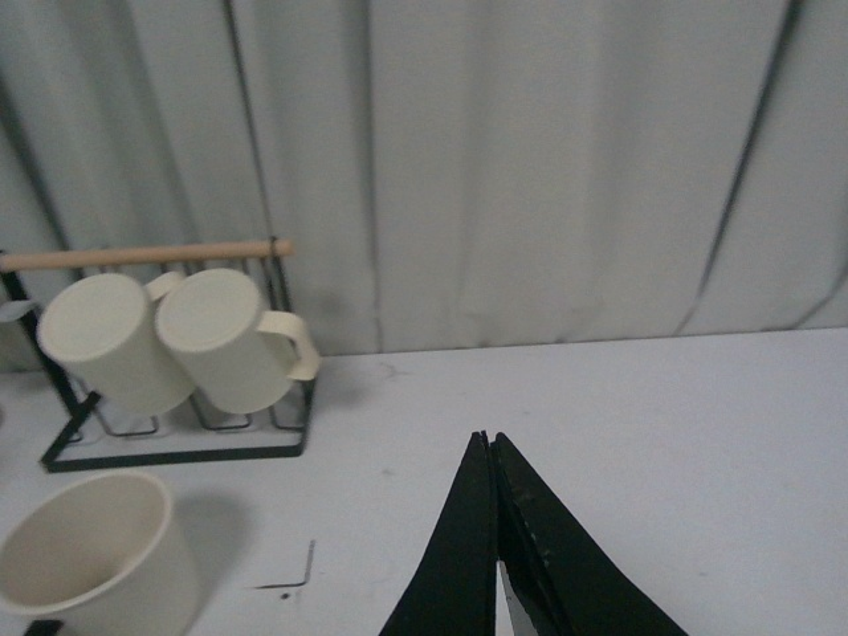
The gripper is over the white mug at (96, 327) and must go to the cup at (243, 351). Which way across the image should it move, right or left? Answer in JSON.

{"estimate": "right"}

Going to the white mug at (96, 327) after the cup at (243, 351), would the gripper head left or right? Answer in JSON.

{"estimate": "left"}

